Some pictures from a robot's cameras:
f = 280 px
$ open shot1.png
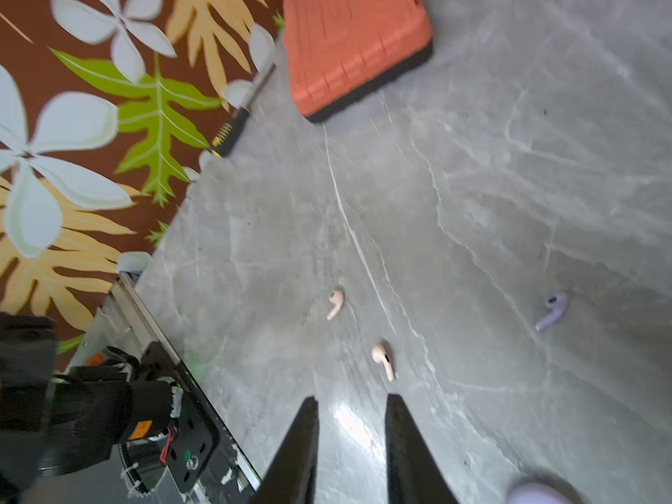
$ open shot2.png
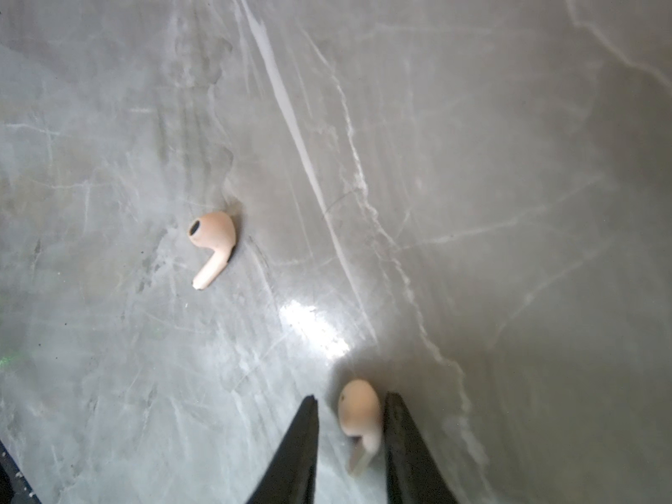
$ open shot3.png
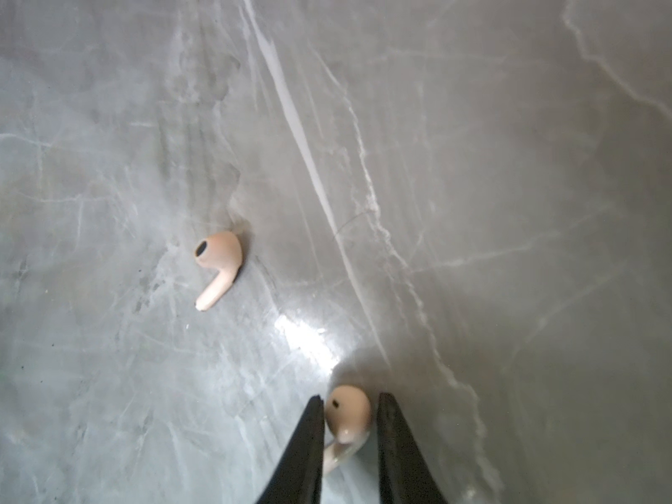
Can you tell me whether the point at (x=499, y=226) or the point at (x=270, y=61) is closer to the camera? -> point at (x=499, y=226)
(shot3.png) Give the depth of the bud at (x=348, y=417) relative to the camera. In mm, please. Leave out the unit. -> 92
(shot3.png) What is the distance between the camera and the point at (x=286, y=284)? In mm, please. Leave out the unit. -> 109
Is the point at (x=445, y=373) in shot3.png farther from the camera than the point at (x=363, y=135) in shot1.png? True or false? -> False
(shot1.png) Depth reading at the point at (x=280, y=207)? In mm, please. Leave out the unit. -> 411
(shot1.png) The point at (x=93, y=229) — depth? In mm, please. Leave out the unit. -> 514
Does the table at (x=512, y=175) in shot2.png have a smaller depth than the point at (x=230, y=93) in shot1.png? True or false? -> True
